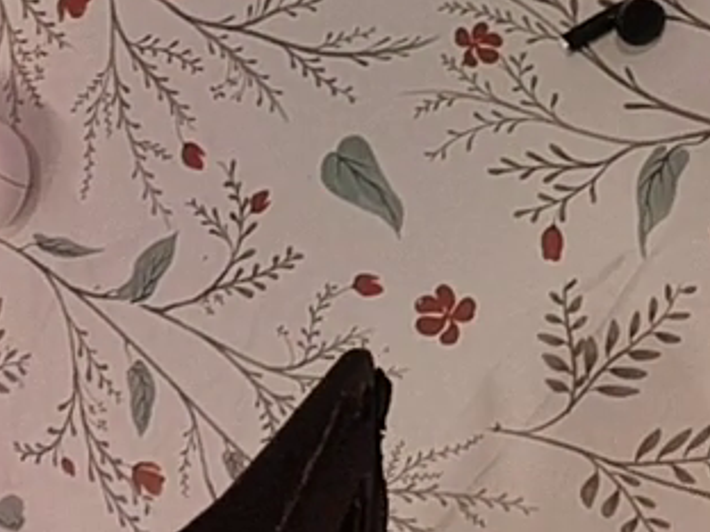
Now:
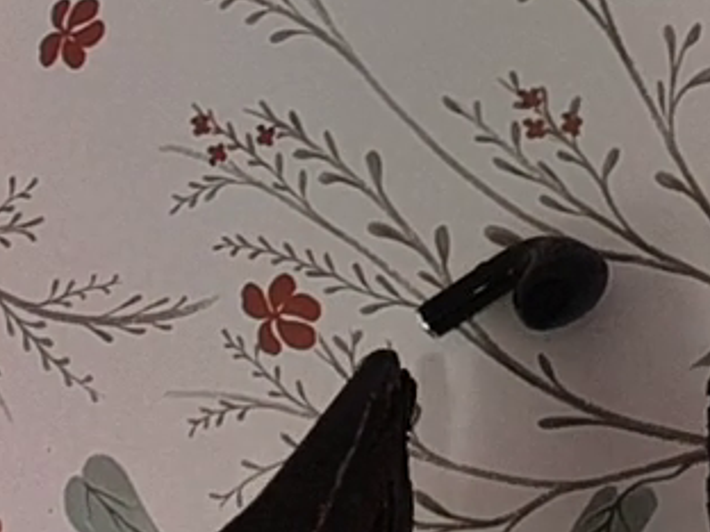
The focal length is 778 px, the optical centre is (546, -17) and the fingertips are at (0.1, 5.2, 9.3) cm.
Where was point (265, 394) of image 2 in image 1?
[465, 89]
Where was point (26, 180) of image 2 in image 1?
out of view
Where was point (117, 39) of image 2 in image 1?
out of view
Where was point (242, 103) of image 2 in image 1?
out of view
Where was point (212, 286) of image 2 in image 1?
[436, 30]
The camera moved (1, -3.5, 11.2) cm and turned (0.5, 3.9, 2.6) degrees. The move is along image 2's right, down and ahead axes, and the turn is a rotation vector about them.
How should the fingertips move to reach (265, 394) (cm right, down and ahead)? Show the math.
In image 1: (465, 89)
Lens distortion: too large to triangulate
Estimated depth ~ 11.4 cm
Right of the camera ~ -4.8 cm
Down from the camera ~ 7.0 cm
Offset = (right, down, depth) - fingertips = (-4.8, 7.0, 11.4) - (0.1, 5.2, 9.3) = (-4.9, 1.8, 2.1) cm
Would the fingertips close on that exact spot? no
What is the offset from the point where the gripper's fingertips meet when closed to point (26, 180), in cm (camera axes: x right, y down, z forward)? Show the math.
In image 1: out of view, so can't triangulate
Estimated depth ~ 12.8 cm
Right of the camera ~ -10.4 cm
Down from the camera ~ 3.9 cm
Offset = (right, down, depth) - fingertips = (-10.4, 3.9, 12.8) - (0.1, 5.2, 9.3) = (-10.5, -1.3, 3.5) cm
Would the fingertips close on that exact spot? no
